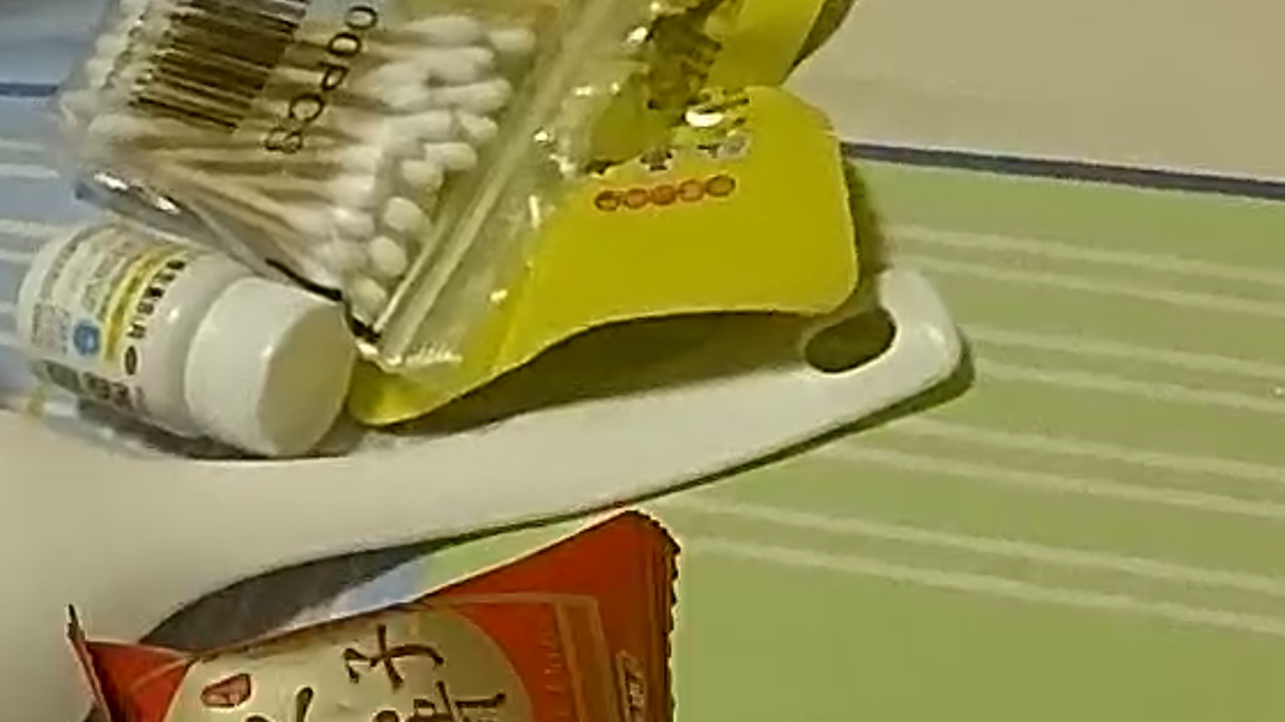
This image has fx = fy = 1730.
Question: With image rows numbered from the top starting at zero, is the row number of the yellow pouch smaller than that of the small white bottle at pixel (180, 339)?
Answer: Yes

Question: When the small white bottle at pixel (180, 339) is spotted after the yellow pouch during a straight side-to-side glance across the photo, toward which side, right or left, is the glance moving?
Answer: Left

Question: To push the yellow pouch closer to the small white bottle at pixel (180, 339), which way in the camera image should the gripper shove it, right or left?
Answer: Left

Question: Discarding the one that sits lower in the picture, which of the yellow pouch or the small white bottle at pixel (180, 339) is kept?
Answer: The yellow pouch

